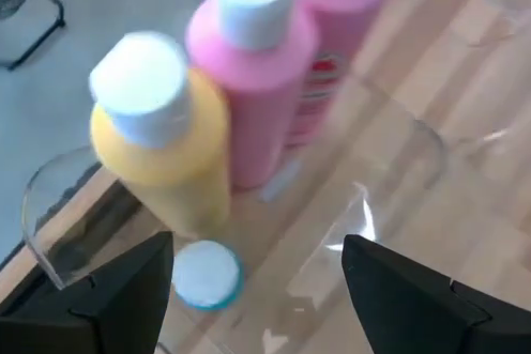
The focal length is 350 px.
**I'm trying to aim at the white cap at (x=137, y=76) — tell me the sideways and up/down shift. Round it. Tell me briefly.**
Just 4 cm to the left and 5 cm up.

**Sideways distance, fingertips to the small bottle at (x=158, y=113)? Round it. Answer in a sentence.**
I'd say 3 cm to the left.

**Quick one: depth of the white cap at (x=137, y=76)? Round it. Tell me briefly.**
Around 9 cm.

